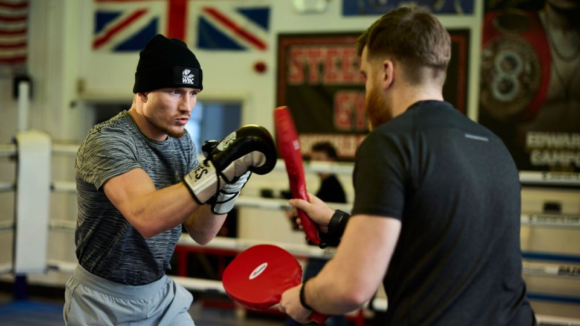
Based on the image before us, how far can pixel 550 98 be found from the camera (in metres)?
4.70

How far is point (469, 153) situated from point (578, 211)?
3.81m

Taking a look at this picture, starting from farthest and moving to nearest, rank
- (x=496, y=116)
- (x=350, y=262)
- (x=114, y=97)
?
(x=114, y=97) → (x=496, y=116) → (x=350, y=262)

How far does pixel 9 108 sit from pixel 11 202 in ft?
2.84

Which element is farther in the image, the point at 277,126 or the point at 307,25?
the point at 307,25

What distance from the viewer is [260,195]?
5.20m

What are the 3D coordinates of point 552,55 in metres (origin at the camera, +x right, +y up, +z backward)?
(2.02, 0.83, -4.70)

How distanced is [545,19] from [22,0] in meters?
4.48

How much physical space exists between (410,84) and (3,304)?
3.95 metres

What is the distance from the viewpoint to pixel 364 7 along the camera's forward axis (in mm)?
5070

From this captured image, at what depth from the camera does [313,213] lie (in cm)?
174

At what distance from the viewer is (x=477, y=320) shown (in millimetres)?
1301

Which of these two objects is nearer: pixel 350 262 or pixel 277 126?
pixel 350 262

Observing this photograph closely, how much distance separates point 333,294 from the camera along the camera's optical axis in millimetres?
1274

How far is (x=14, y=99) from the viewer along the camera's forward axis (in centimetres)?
564

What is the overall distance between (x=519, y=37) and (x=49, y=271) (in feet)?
14.6

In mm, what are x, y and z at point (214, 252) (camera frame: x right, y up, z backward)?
(-624, -739, -5078)

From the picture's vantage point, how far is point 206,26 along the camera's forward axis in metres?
5.46

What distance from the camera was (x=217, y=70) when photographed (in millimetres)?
5430

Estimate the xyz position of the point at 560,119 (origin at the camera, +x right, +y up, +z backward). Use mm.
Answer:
(2067, 335, -4684)

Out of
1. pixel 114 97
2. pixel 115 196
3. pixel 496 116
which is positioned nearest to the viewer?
pixel 115 196

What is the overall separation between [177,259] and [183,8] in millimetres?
2342

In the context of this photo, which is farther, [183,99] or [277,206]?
[277,206]
